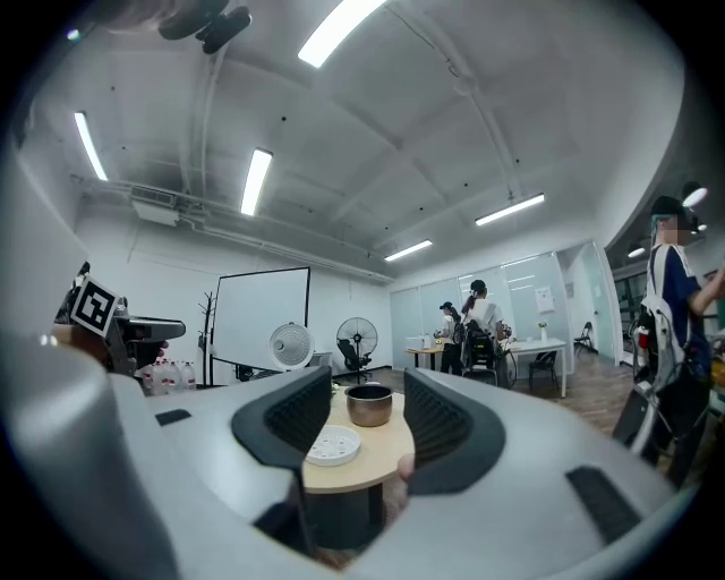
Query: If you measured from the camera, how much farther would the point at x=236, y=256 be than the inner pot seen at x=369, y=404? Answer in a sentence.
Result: The depth of the point at x=236, y=256 minus the depth of the inner pot seen at x=369, y=404 comes out to 2.34m.
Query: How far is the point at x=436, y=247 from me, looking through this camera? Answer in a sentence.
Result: The range from the camera to the point at x=436, y=247 is 4.43m.
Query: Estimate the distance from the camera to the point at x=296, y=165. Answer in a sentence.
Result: In camera coordinates, the point at x=296, y=165 has a depth of 2.40m.
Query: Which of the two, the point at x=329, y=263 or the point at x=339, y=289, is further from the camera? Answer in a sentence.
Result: Checking the point at x=329, y=263 against the point at x=339, y=289, the farther from the camera turns out to be the point at x=339, y=289.
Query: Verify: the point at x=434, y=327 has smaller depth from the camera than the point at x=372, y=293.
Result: Yes.
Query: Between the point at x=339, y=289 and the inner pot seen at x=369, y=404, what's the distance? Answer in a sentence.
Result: The straight-line distance between the point at x=339, y=289 and the inner pot seen at x=369, y=404 is 3.97m.
